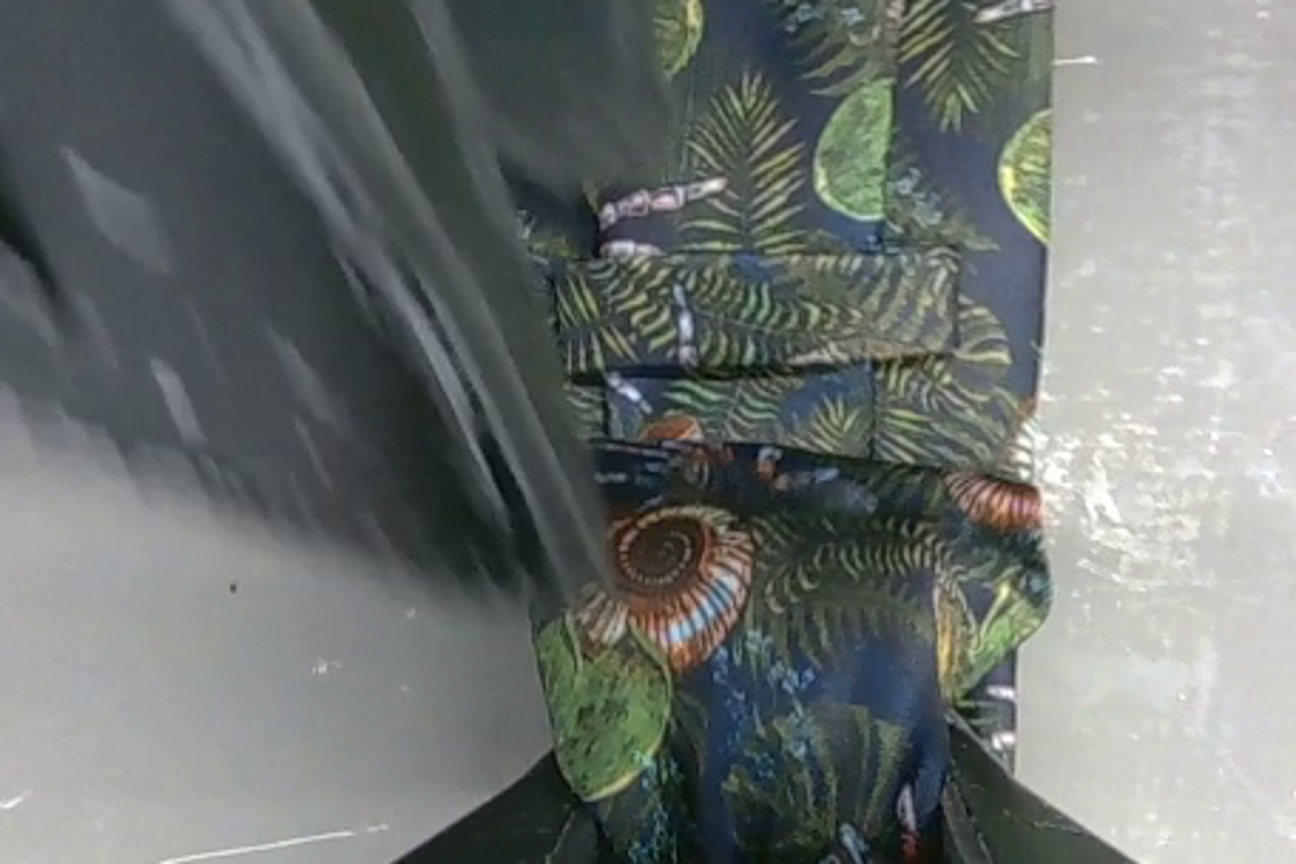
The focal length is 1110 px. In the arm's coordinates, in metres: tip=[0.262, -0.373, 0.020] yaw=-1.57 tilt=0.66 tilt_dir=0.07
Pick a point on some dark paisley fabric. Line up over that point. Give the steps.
Dark paisley fabric: at (748, 694)
Where the gripper would land: (774, 718)
Gap right in the image ≈ 0.000 m
Gap up in the image ≈ 0.014 m
Image right, in the arm's axes = (cos(yaw), sin(yaw)) = (cos(-1.57), sin(-1.57)) = (0.001, -1.000)
Image up, in the arm's axes = (-sin(yaw), cos(yaw)) = (1.000, 0.001)
Move = gap right · image right + gap up · image up = 0.000 · (0.001, -1.000) + 0.014 · (1.000, 0.001) = (0.014, 0.000) m
Target = tip + move = (0.262, -0.373) + (0.014, 0.000) = (0.276, -0.373) m
Length of the move = √(0.014² + 0.000²) = 0.014 m
Lined up before moving (within 0.02 m)? 0.014 < 0.02, so yes
